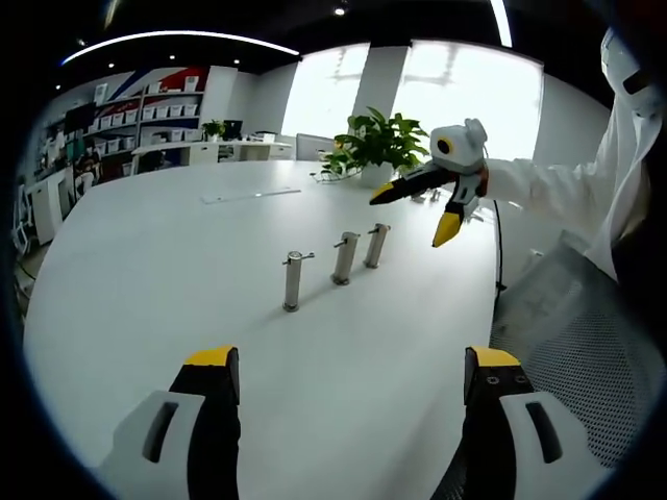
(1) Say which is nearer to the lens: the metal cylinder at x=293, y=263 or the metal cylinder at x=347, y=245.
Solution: the metal cylinder at x=293, y=263
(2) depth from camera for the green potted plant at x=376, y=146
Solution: roughly 815 millimeters
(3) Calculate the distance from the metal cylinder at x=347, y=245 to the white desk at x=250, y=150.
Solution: roughly 3757 millimeters
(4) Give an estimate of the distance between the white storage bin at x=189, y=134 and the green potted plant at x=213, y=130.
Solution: roughly 1919 millimeters
